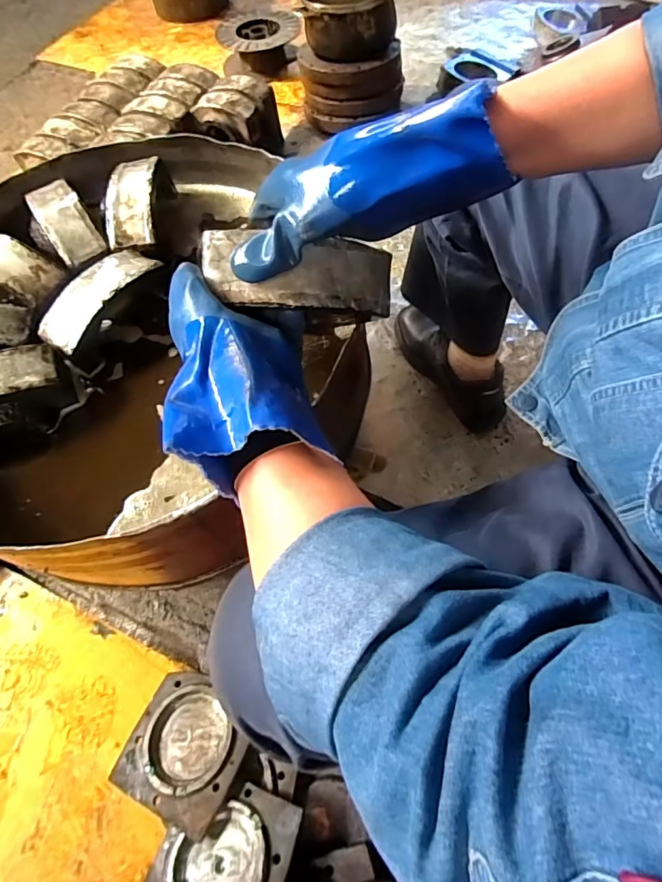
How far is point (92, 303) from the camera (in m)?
0.598
